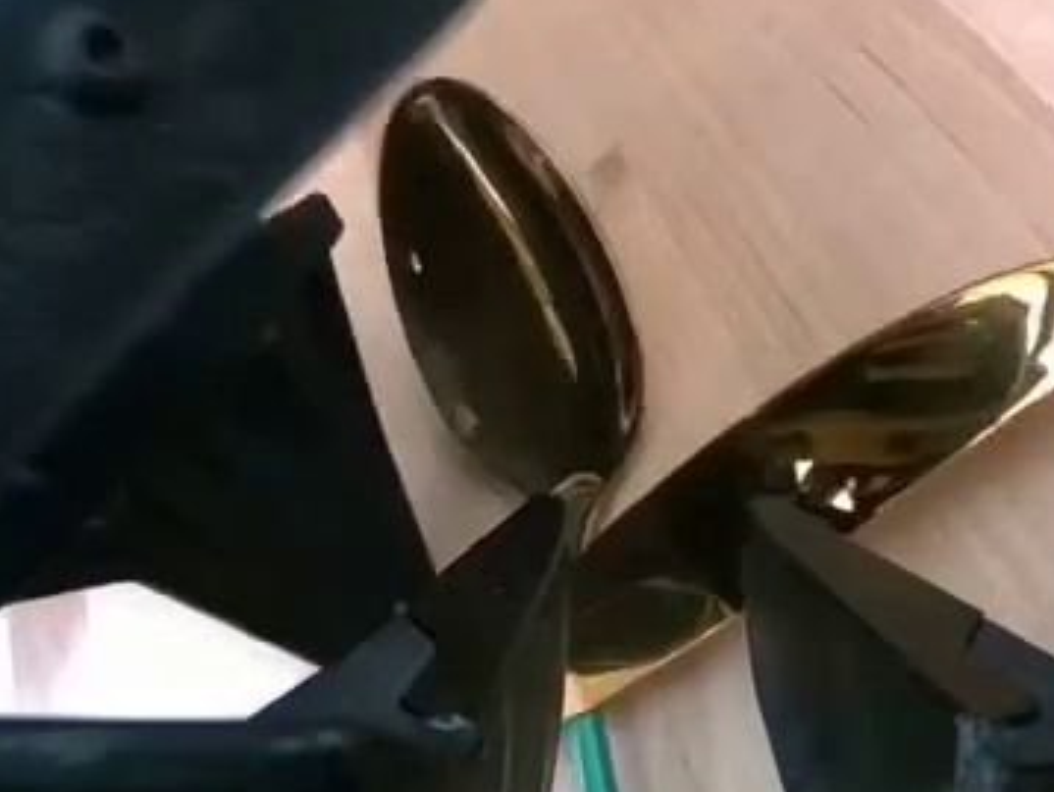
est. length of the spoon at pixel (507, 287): 7 cm.
